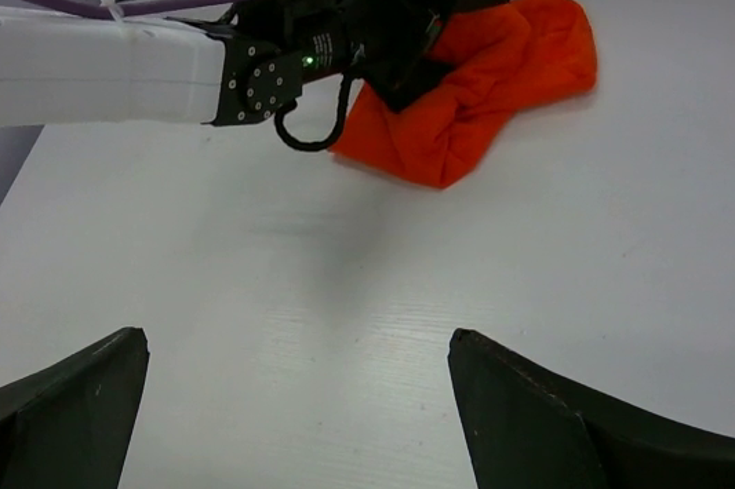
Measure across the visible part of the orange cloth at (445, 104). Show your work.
Actual span ≈ 24.6 cm
Opposite edges: (363, 162), (582, 11)
Apparent span = √((582 - 363)² + (162 - 11)²) = 266 px
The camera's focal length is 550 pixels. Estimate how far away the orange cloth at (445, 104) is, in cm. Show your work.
Distance from the camera = focal length · actual span / apparent span = 550 · 24.6 / 266 = 50.9 cm
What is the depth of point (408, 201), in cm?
49.7
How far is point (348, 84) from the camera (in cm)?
44.9
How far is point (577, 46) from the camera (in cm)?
48.6
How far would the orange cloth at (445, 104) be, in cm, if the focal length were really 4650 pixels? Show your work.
Distance from the camera = focal length · actual span / apparent span = 4650 · 24.6 / 266 = 430.0 cm
